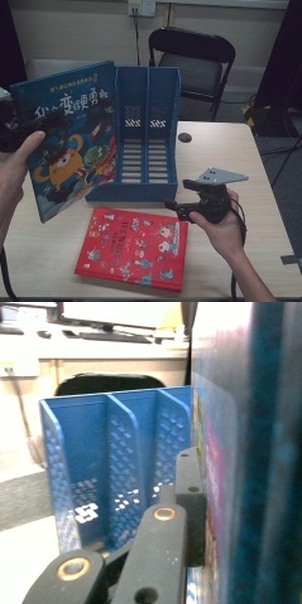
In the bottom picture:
**Question:** camera distance: pixel 14,404 less than pixel 117,371? Write 1 for yes and 0 for no.
**Answer:** 1

**Question:** Guess how far pixel 14,564 is from the lens. (Unit: meters)
**Answer:** About 0.5m from the camera.

**Question:** If I drew a straight line from pixel 29,322 to pixel 117,387, how long would it be, in meters?
**Answer:** Around 1.0m.

